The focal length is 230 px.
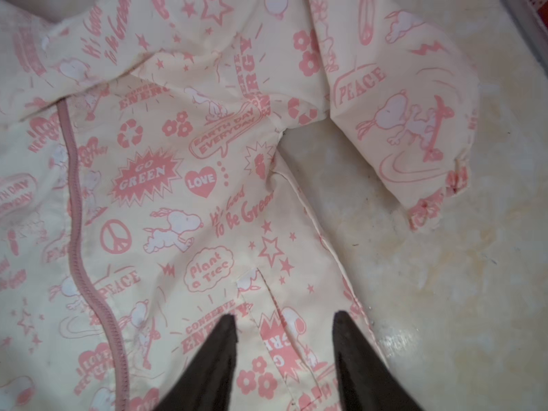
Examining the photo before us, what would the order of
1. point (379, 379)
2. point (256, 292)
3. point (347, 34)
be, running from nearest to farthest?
point (379, 379)
point (347, 34)
point (256, 292)

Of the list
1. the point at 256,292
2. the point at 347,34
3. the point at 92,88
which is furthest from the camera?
the point at 92,88

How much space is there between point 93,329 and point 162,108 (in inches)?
8.15

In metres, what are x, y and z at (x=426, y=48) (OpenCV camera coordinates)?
(0.107, -0.103, 0.157)

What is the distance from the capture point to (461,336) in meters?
0.190

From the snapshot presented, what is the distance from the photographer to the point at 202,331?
0.204 meters

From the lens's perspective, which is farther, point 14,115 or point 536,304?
point 14,115

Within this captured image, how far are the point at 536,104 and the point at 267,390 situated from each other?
13.36 inches

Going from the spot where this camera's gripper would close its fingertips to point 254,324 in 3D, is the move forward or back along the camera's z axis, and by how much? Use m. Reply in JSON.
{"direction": "forward", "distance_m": 0.105}

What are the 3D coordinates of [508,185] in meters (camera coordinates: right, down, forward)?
(0.210, -0.016, 0.198)

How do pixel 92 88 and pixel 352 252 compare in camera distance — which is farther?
pixel 92 88

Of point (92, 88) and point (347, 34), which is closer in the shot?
point (347, 34)

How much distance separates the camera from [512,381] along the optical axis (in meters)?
0.181

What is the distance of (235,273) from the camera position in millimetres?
205

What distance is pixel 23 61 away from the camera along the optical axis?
9.06 inches

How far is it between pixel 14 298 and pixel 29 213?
82mm

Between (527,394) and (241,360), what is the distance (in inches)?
9.15

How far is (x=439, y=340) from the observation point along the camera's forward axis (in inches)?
7.57

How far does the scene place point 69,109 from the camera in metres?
0.254

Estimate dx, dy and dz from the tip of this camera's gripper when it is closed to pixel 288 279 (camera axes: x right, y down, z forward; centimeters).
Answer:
(1.0, 1.1, 10.5)

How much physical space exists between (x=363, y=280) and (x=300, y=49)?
195mm

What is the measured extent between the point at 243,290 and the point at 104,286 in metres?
0.138

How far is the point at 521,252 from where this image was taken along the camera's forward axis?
190mm

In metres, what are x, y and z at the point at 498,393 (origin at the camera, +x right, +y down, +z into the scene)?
(0.182, 0.142, 0.181)

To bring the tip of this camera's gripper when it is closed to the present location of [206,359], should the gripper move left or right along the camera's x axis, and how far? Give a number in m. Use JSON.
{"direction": "left", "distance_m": 0.024}

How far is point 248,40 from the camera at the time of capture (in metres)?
0.197

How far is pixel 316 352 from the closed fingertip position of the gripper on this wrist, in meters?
0.124
